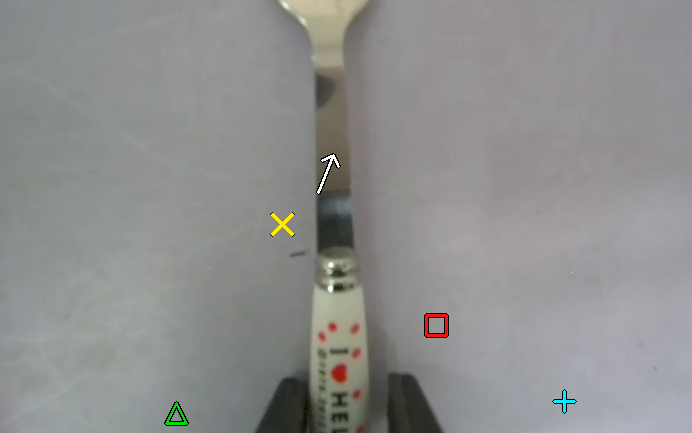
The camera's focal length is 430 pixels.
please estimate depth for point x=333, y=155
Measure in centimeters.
8.2 centimeters

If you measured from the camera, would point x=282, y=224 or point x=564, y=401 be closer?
Point x=282, y=224

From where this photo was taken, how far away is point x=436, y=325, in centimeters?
10.0 centimeters

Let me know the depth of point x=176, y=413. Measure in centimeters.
9.9 centimeters

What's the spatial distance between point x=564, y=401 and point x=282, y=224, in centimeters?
8.0 centimeters

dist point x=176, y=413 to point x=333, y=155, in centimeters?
6.3 centimeters

